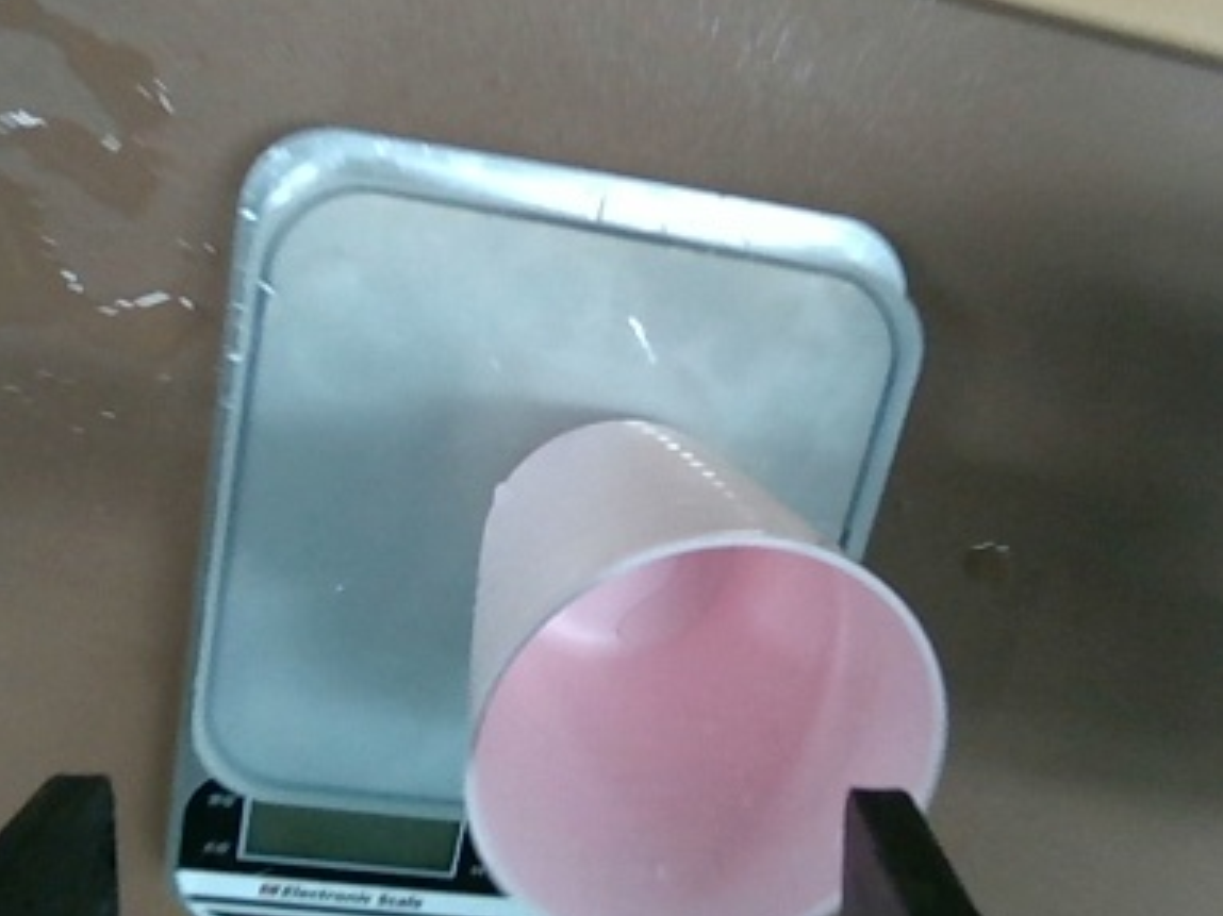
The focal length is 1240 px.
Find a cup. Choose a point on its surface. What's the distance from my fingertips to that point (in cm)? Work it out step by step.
Where the fingertips would meet: pixel (481, 854), depth ≈ 16.4 cm
Cup: pixel (694, 675), depth ≈ 26.3 cm
Forward = object depth − fingertip depth = 26.3 − 16.4 = 9.9 cm
Right of the fingertips ≈ 3.9 cm
Down from the fingertips ≈ -0.1 cm
Distance = √(forward² + right² + down²) = √(9.9² + 3.9² + (-0.1)²) = 10.6 cm
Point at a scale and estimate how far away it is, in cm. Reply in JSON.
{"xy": [445, 307], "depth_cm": 25.1}
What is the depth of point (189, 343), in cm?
28.6
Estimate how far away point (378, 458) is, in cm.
25.9
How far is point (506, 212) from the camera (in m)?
0.247
